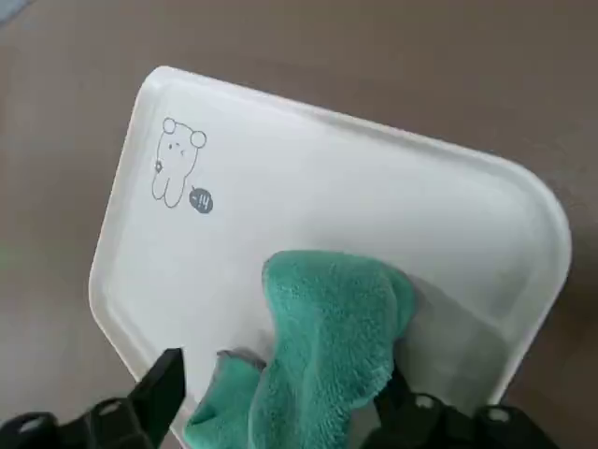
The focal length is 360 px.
[request] the bunched cloth at x=328, y=346 relative to the jaws, all three axes please
(in m) A rough figure will do.
[reply] 0.02 m to the right / 0.01 m up / 0.02 m back
